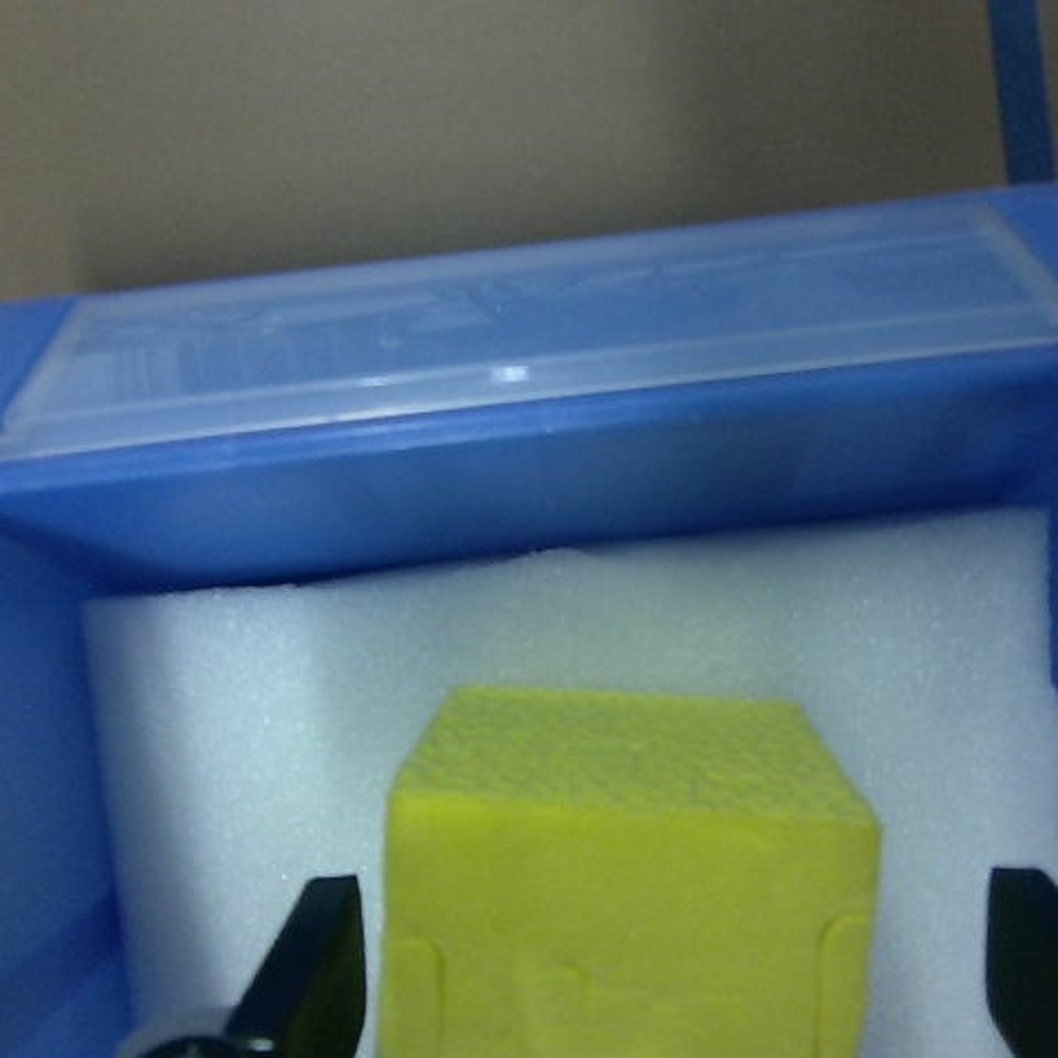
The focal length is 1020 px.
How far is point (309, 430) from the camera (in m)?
0.151
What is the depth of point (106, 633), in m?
0.186
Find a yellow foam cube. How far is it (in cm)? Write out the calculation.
Location: (633, 876)
Edges: (386, 872), (876, 872)
Size in pixels = 876 - 386 = 490 px
True size ~ 6.1 cm
Depth = focal length * true size / size in pixels = 1020 * 6.1 / 490 = 12.7 cm
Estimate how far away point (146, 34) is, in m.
0.214
